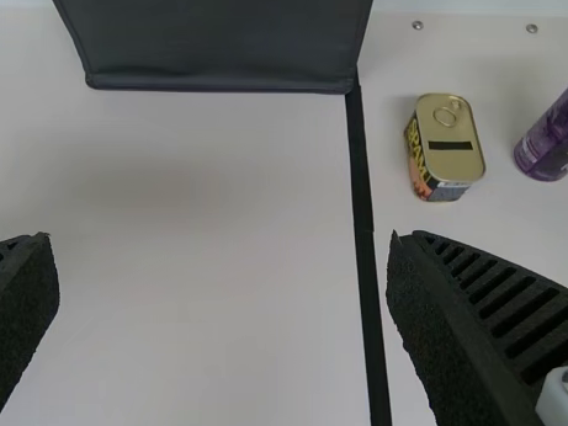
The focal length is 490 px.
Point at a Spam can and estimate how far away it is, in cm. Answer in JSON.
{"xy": [444, 147], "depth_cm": 46.4}
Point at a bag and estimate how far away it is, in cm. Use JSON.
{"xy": [173, 5], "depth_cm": 44.8}
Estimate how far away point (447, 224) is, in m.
0.481
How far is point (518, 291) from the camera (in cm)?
8.7
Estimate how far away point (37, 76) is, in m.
0.553
